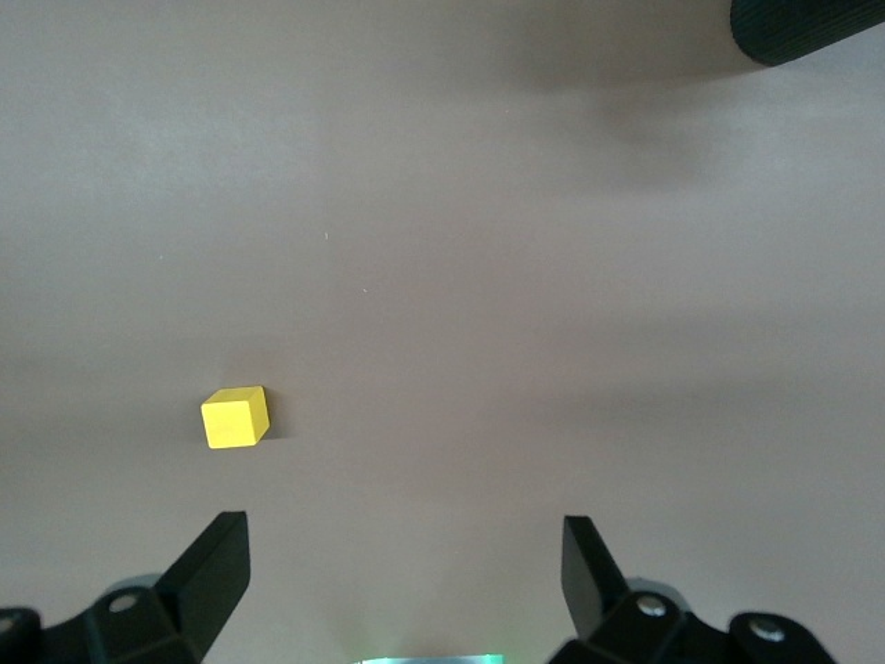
**Test item: indicate whether the small cube is located left or right of the gripper. Reply in plain English.**
Left for the small cube.

**Project the fingertip-to-small cube vector onto the approach axis: how long is it? Round it. Reply in plain English.**
36 cm from the fingertips.

